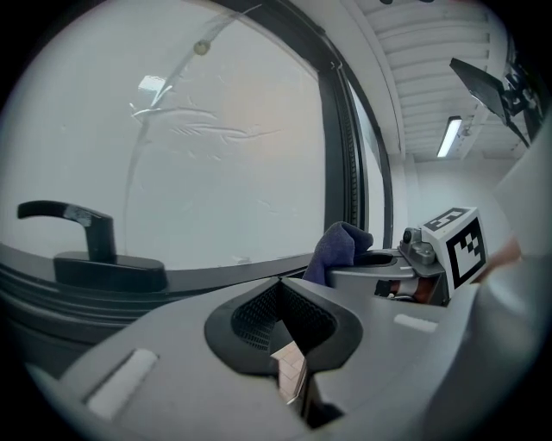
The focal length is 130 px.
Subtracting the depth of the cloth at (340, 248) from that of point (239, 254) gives 0.038 m.
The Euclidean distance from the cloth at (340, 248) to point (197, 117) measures 0.257 m.
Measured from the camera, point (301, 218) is 0.279 m away.
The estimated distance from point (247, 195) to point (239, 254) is 0.091 m.
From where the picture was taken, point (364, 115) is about 1.217 m away.
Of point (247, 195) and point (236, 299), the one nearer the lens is point (236, 299).
